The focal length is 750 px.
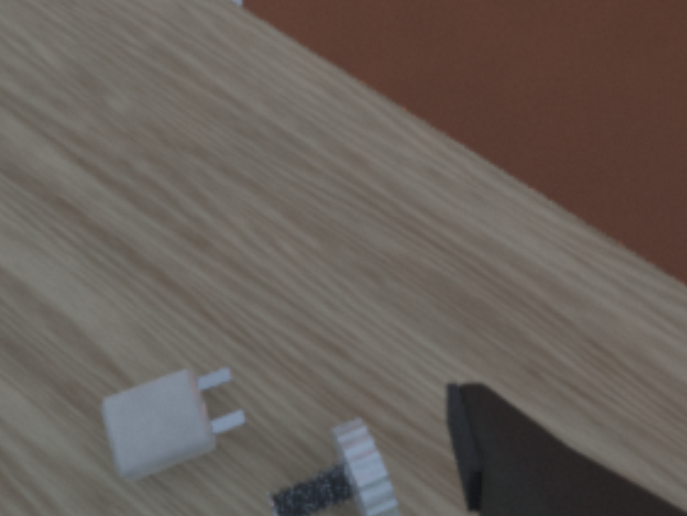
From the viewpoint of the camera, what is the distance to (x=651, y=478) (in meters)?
0.374

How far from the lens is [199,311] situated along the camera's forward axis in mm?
398

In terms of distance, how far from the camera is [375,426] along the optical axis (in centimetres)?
37.9

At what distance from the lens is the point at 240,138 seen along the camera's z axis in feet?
1.435

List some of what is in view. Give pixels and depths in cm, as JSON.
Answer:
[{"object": "bolt", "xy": [343, 482], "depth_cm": 33.9}, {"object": "plug", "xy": [165, 421], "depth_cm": 35.4}]

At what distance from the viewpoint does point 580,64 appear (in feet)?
2.513
